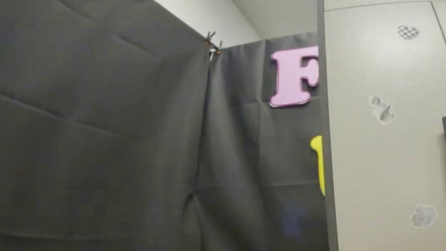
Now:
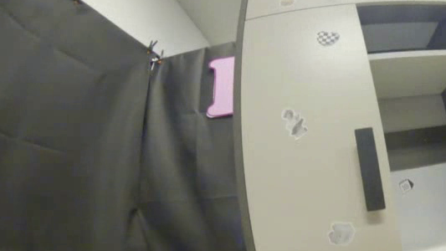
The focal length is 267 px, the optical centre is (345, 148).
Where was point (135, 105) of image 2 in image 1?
[195, 94]
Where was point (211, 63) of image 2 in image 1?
[273, 54]
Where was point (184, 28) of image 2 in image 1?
[237, 22]
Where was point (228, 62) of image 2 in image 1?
[293, 53]
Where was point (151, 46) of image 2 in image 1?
[209, 37]
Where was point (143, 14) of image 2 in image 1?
[198, 6]
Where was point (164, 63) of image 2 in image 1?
[223, 53]
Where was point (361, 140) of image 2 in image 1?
out of view
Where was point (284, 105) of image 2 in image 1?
[370, 92]
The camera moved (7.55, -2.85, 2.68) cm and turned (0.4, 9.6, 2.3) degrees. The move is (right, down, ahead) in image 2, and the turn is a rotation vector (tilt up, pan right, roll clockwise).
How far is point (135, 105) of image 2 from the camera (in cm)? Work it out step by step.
Same point in image 1: (195, 94)
Lens distortion: too large to triangulate
Estimated depth ≈ 92.6 cm
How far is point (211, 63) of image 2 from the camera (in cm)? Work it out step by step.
Same point in image 1: (273, 54)
Lens distortion: too large to triangulate
Estimated depth ≈ 113.3 cm
